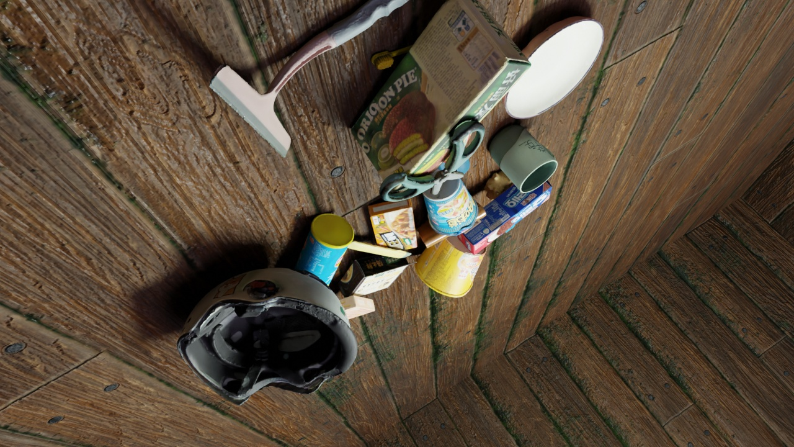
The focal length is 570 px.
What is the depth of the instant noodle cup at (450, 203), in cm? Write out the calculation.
Edges: (435, 183), (460, 233)
True size across the line of sight ≈ 10.2 cm
Size in the image = √((460 - 435)² + (233 - 183)²) = 56 px
Distance = focal length · true size / size in the image = 570 · 10.2 / 56 = 103.8 cm
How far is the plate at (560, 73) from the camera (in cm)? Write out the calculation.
Edges: (506, 111), (596, 21)
True size across the line of sight ≈ 20.7 cm
Size in the image = √((596 - 506)² + (111 - 21)²) = 127 px
Distance = focal length · true size / size in the image = 570 · 20.7 / 127 = 92.9 cm
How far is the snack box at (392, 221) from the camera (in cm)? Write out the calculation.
Edges: (405, 200), (405, 250)
True size across the line of sight ≈ 9.2 cm
Size in the image = 250 - 200 = 50 px
Distance = focal length · true size / size in the image = 570 · 9.2 / 50 = 104.9 cm
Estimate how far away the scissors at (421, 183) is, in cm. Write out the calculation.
Edges: (382, 199), (483, 125)
True size across the line of sight ≈ 16.2 cm
Size in the image = √((483 - 382)² + (199 - 125)²) = 125 px
Distance = focal length · true size / size in the image = 570 · 16.2 / 125 = 73.9 cm
